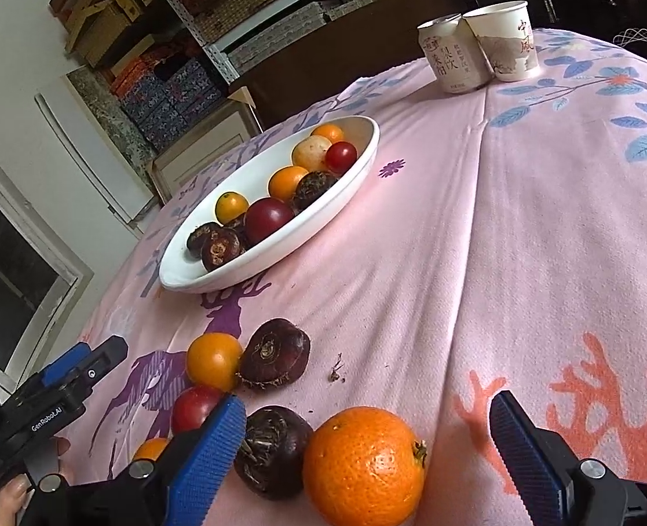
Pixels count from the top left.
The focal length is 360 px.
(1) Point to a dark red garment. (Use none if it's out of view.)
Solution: none
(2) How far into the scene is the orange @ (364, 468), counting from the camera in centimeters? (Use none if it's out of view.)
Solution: about 9.3 cm
